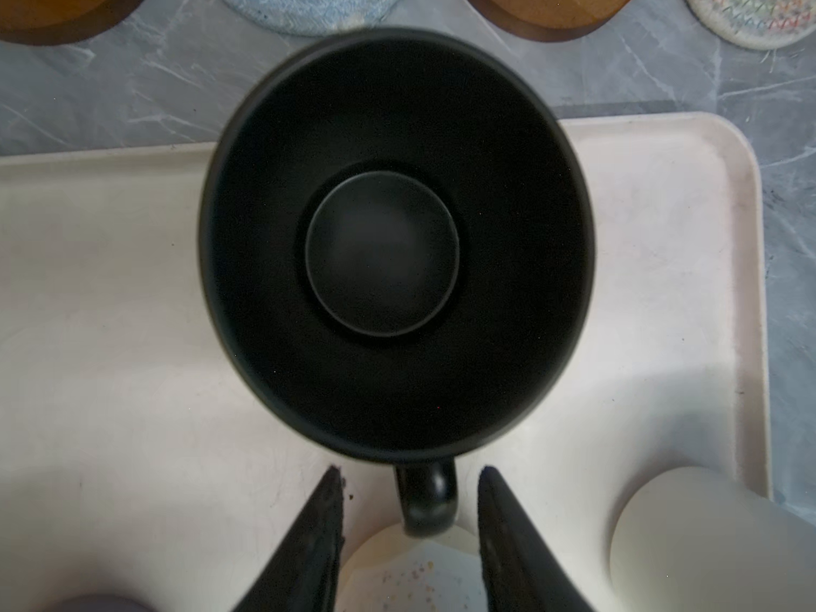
Any idea how wide the black cup near [398, 228] is? A rough figure will do. Answer: About 0.08 m, judging by the image.
How far is the black cup near [398, 228] located from the tray near [103, 469]? A rough figure will do. Answer: Just about 0.16 m.
If I'm looking through this camera, how far away is the black cup near [398, 228]? A rough figure will do. Answer: Its depth is about 0.16 m.
